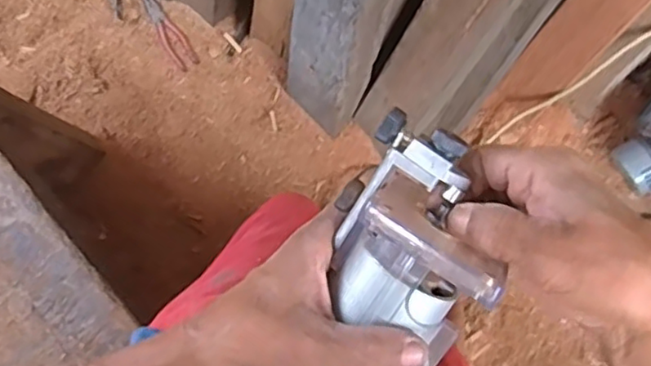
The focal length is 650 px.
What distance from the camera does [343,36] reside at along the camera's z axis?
3.451 feet

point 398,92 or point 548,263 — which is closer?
point 548,263

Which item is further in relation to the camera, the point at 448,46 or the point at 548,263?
the point at 448,46

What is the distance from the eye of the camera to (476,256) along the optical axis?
351mm

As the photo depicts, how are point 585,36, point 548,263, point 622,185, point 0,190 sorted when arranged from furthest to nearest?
point 622,185 → point 585,36 → point 0,190 → point 548,263

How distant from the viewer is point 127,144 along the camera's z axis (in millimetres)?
1314

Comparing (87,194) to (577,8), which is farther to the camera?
(87,194)

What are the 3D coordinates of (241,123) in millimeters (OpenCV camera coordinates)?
(-178, -126, 1358)

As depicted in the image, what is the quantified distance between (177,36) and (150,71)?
9.7 cm

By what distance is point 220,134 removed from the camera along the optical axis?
135.5 cm

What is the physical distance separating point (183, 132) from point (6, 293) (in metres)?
0.70

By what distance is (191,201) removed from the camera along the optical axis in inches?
51.56

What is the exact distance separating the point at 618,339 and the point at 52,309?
22.05 inches

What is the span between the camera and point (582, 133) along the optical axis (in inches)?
52.34

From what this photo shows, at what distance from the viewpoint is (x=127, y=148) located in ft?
4.29

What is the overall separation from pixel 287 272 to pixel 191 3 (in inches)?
44.74

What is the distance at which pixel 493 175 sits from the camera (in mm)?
355

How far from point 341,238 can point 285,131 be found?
3.212 feet

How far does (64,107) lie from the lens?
51.82 inches

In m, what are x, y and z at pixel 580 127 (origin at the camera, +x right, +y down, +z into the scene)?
(0.520, -0.113, 1.322)

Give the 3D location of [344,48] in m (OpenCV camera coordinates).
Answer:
(0.031, -0.225, 1.073)

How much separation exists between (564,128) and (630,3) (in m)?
0.31

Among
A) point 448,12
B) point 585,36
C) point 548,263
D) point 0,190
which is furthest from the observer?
point 585,36
